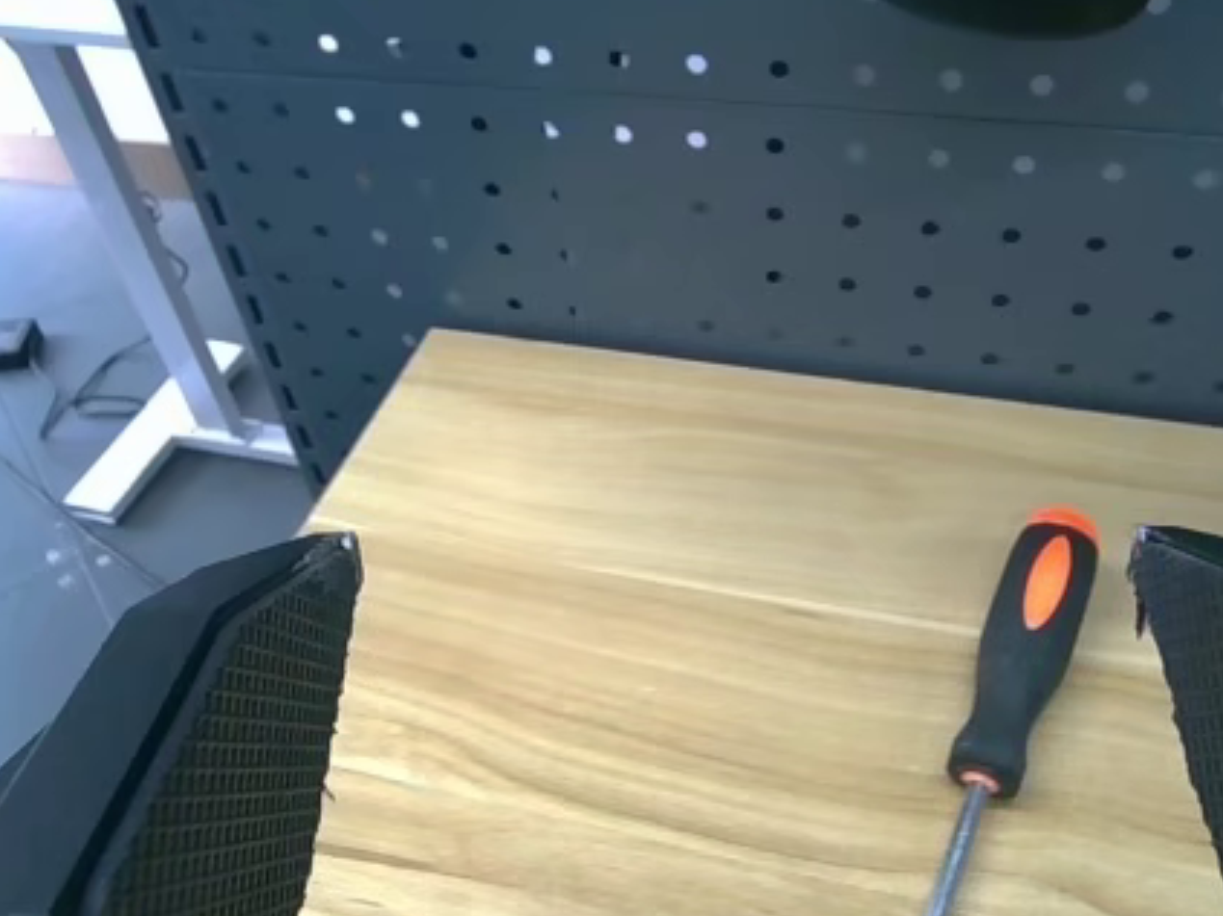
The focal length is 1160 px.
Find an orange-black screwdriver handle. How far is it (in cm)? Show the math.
Position in the image: (1033, 628)
Endpoints: (983, 636), (1066, 663)
Span in pixels = √((1066 - 983)² + (663 - 636)²) = 87 px
Real span ≈ 2.1 cm
Distance = focal length · real span / span in pixels = 1160 · 2.1 / 87 = 28.0 cm
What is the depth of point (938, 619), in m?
0.33
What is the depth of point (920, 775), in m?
0.29
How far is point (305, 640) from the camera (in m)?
0.09
